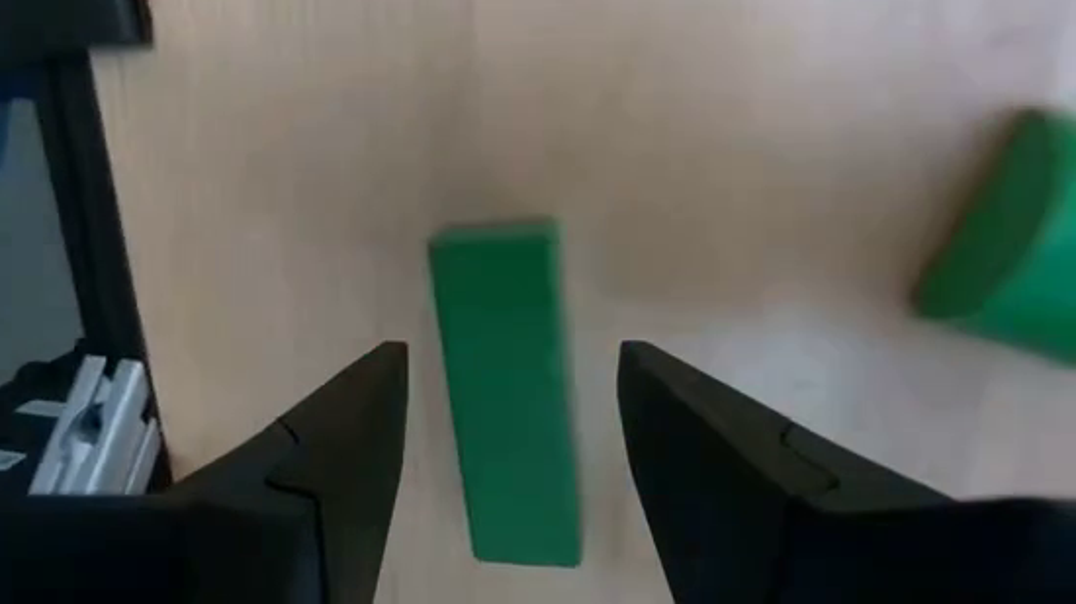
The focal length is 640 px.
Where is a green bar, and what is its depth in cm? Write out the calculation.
Position in the image: (495, 262)
Edges: (451, 401), (566, 393)
Apparent span = sqrt((566 - 451)^2 + (401 - 393)^2) = 115 px
Physical span: about 2.3 cm
Distance = focal length * physical span / apparent span = 640 * 2.3 / 115 = 12.8 cm
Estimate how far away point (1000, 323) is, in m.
0.098
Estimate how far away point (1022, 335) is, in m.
0.098
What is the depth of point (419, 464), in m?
0.153
